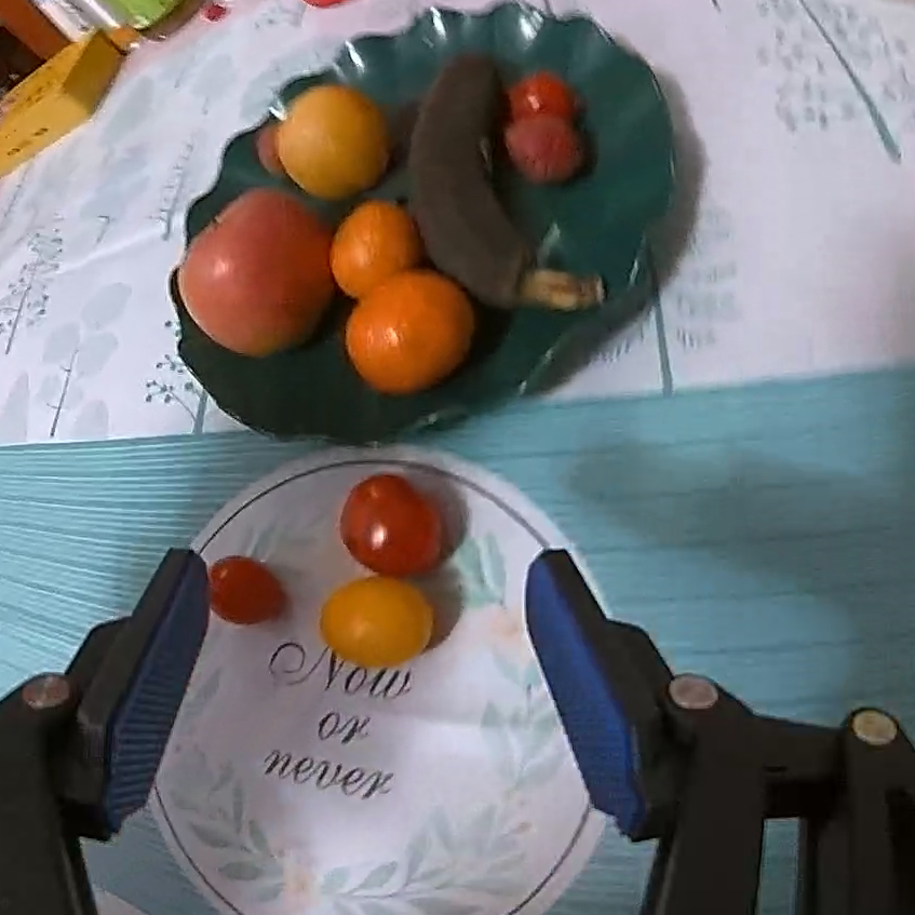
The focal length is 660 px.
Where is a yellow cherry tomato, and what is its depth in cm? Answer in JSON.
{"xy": [376, 619], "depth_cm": 19.6}
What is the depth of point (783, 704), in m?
0.148
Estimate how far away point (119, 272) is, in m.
0.402
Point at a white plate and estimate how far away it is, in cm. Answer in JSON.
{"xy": [473, 857], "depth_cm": 17.1}
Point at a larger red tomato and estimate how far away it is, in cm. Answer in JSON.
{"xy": [392, 524], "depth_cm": 20.9}
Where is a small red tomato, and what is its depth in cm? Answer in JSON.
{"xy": [246, 589], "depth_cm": 23.1}
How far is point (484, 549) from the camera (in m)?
0.216
